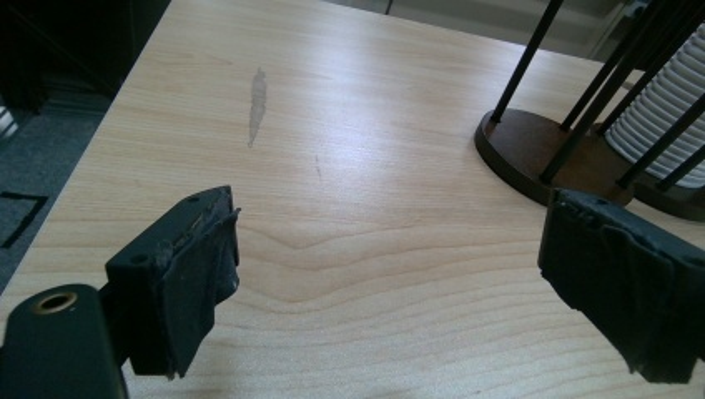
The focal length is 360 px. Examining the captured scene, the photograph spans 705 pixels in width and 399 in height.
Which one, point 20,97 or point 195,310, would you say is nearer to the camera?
point 195,310

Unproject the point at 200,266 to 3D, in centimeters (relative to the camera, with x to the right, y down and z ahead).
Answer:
(-3.3, 1.4, 7.7)

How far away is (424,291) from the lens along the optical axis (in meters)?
0.149

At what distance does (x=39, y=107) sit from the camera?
3.591ft

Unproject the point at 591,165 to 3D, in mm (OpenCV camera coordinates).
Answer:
(163, -24, 244)

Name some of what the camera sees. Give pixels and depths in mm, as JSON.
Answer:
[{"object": "ribbed cup rims", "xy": [664, 107], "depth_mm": 244}]

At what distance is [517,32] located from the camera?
62.20 inches

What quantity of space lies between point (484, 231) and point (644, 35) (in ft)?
0.367

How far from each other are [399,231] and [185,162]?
10.7cm

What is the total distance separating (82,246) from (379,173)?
0.137 meters

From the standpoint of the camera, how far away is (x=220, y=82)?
0.230 m

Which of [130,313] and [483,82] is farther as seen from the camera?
[483,82]

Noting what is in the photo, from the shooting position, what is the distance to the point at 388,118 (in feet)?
0.815

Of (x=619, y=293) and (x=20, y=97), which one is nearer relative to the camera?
(x=619, y=293)

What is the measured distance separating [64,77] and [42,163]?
0.375 metres

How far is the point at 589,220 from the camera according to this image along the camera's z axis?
3.18 inches

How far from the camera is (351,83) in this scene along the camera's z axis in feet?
0.895

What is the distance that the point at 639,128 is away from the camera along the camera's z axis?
0.258 metres
